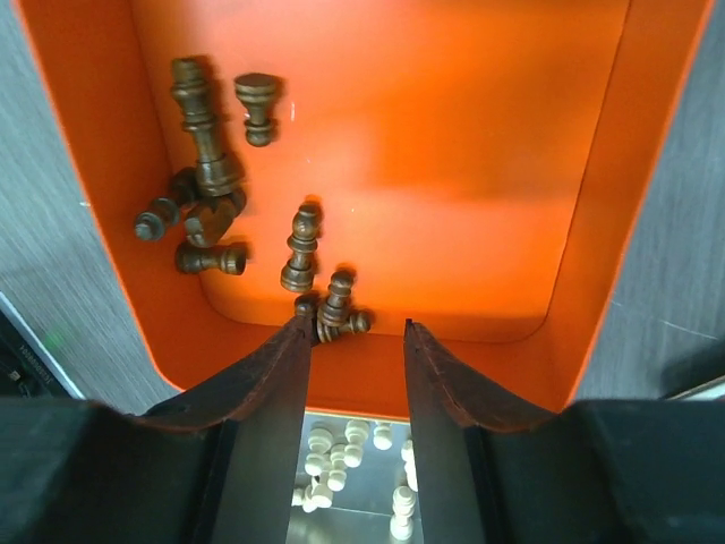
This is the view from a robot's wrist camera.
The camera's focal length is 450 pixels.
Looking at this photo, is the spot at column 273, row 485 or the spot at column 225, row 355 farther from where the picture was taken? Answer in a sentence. Between the spot at column 273, row 485 and the spot at column 225, row 355, the object deeper in the scene is the spot at column 225, row 355.
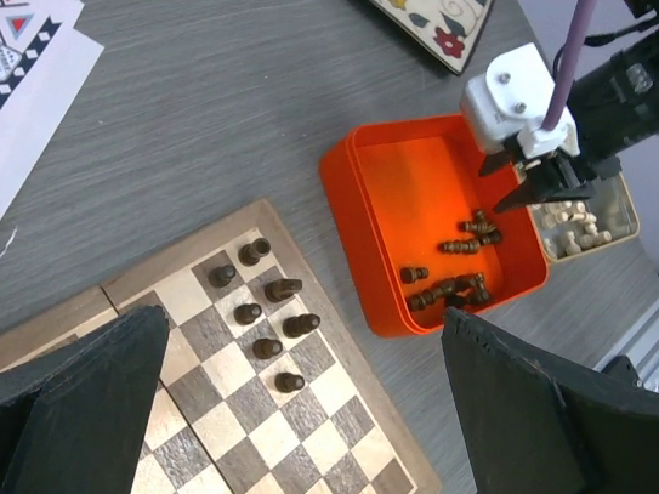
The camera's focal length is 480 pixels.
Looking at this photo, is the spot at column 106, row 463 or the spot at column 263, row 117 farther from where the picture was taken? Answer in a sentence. Between the spot at column 106, row 463 and the spot at column 263, row 117, the object deeper in the scene is the spot at column 263, row 117.
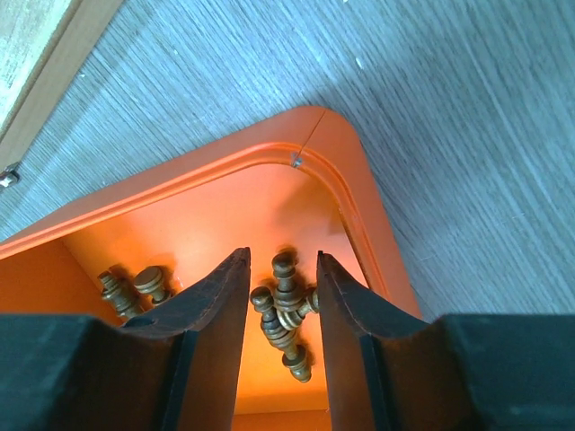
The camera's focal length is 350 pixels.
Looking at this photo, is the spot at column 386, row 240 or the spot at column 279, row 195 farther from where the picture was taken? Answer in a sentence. Between the spot at column 386, row 240 and the spot at column 279, row 195, the object deeper in the scene is the spot at column 279, row 195.
